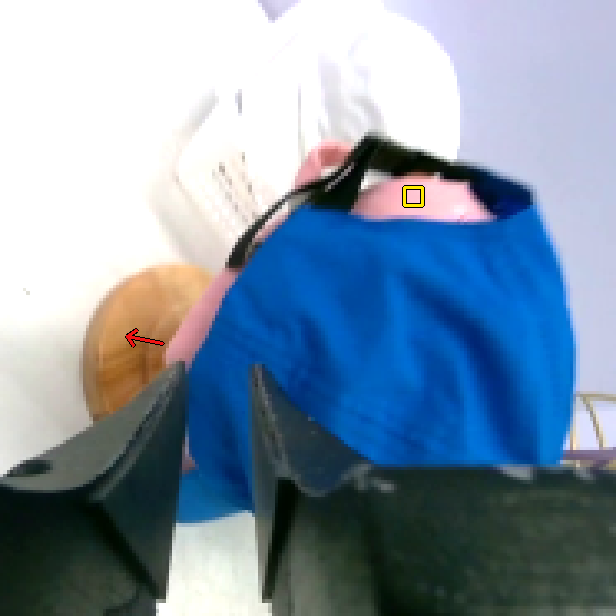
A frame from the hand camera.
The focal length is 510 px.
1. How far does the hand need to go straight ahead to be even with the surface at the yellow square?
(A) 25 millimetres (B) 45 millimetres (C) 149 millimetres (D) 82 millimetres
(D)
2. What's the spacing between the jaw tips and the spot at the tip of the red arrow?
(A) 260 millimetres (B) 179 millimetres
(B)
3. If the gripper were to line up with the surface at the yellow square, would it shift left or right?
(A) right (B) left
(A)
